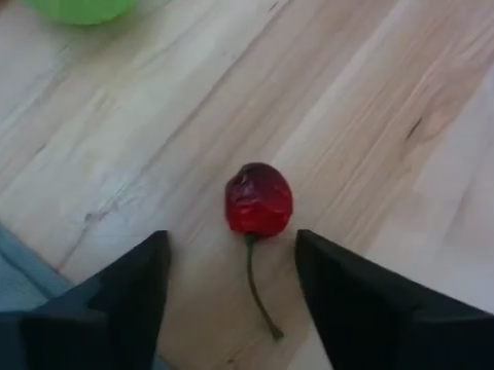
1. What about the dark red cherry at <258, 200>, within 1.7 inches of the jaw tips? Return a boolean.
True
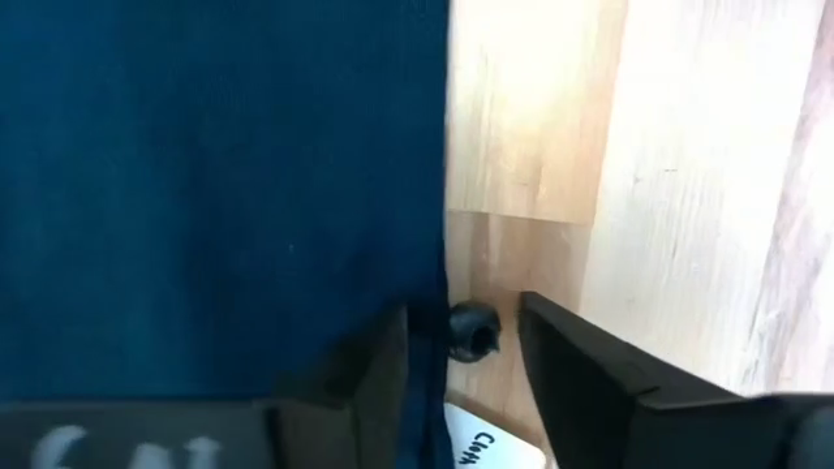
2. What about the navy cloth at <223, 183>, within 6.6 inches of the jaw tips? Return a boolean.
True
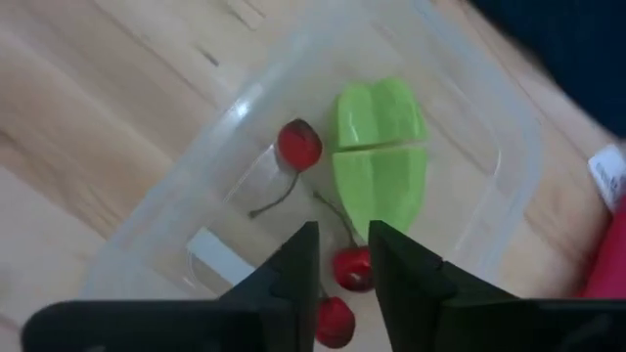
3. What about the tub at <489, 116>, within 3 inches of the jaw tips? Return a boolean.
False
